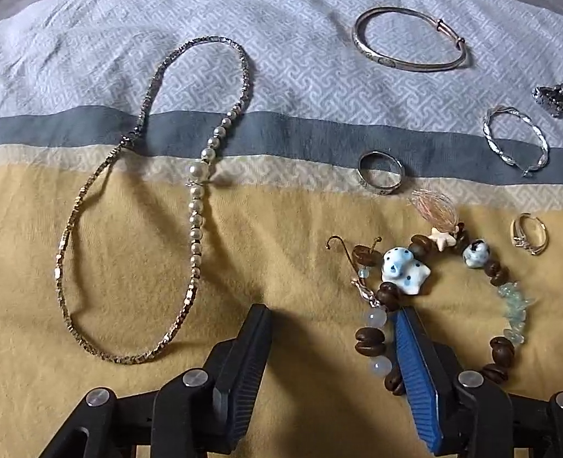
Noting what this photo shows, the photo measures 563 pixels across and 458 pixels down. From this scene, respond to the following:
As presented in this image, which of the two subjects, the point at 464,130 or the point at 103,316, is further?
the point at 464,130

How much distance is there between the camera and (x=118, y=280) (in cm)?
11.1

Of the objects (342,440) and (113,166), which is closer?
(342,440)

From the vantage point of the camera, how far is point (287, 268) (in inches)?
4.42

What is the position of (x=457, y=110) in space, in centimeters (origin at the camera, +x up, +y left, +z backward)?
(5.8, -8.4, -14.0)

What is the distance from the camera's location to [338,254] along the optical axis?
114 mm

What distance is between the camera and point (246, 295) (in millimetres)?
111

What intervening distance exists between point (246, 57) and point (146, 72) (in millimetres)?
55

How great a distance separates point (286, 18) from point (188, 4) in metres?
0.076

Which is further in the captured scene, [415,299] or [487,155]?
[487,155]

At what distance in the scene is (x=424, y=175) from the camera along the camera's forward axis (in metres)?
0.129

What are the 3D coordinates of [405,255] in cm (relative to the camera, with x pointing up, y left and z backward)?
(-0.9, -4.2, -10.8)

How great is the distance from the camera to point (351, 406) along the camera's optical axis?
3.71 inches

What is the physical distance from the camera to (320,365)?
0.100m

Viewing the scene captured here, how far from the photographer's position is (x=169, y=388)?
72 millimetres

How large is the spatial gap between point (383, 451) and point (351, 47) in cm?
18.5
